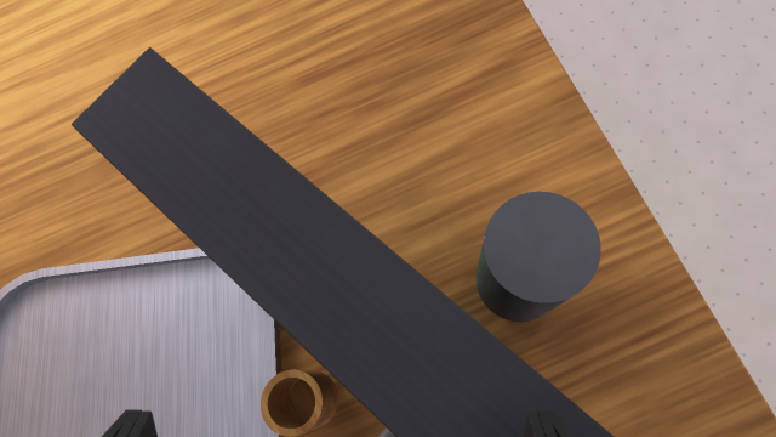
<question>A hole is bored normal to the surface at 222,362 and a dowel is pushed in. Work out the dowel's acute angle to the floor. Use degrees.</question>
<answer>Roughly 90 degrees</answer>
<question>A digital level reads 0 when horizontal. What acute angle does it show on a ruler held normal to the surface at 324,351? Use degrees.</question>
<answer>Roughly 90 degrees</answer>
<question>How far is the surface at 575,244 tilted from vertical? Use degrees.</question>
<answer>Roughly 90 degrees</answer>
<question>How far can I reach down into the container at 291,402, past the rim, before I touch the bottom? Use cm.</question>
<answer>Roughly 3 centimetres</answer>
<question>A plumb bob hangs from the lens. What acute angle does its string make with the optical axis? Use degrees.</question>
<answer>Roughly 17 degrees</answer>
